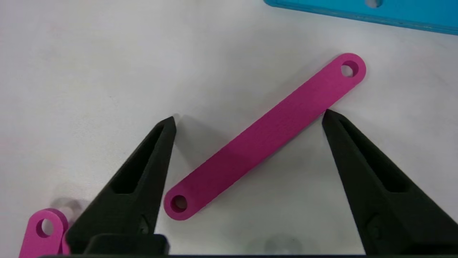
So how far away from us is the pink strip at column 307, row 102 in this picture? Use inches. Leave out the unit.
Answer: 4.7
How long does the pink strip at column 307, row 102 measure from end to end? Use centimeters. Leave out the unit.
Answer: 12.8
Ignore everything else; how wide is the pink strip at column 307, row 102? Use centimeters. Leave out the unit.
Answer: 1.8
